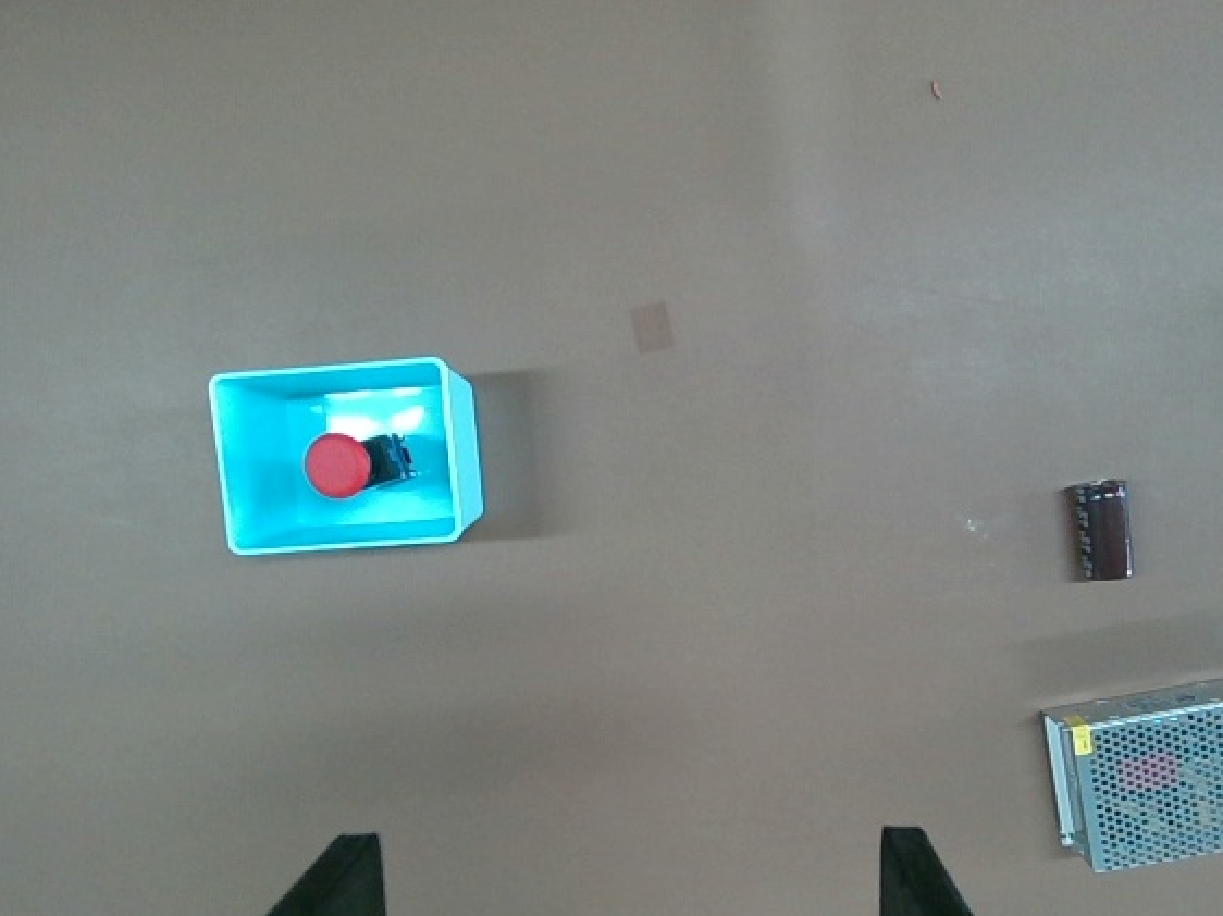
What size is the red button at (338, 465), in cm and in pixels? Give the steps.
Real span ≈ 3.8 cm
Edges: (305, 465), (371, 465)
Span in the image = 371 - 305 = 66 px
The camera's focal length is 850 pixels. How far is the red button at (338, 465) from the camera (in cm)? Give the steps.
Distance from the camera = focal length · real span / span in the image = 850 · 3.8 / 66 = 48.9 cm
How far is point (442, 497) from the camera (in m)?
0.566
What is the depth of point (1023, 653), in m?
0.561
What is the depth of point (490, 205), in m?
0.545
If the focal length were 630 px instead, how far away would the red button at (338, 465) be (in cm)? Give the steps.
Distance from the camera = focal length · real span / span in the image = 630 · 3.8 / 66 = 36.3 cm
